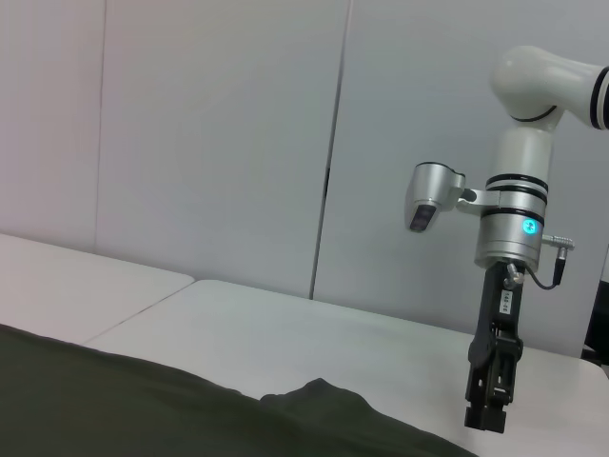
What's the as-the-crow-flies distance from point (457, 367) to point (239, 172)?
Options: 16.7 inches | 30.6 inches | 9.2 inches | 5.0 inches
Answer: 16.7 inches
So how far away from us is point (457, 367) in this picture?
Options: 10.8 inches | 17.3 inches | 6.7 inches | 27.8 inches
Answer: 27.8 inches
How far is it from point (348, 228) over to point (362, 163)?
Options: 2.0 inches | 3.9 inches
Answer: 3.9 inches
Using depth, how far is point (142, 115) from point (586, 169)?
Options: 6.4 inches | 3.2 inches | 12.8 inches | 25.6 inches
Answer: 25.6 inches
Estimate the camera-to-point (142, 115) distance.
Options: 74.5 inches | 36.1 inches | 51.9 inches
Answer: 36.1 inches
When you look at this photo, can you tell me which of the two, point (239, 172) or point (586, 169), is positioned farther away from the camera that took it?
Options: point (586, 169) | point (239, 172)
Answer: point (239, 172)
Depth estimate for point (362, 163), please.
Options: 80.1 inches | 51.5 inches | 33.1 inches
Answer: 33.1 inches
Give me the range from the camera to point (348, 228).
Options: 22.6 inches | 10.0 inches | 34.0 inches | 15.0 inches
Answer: 34.0 inches
